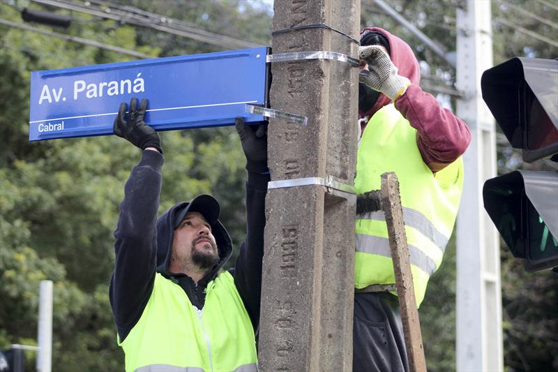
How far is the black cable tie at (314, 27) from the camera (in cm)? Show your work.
Endpoints: (272, 32), (358, 41)
Physical span ≈ 31.3 cm
Apparent span = √((358 - 272)² + (41 - 32)²) = 86 px
Focal length ≈ 1660 px
Distance from the camera = focal length × physical span / apparent span = 1660 × 31.3 / 86 = 604.2 cm
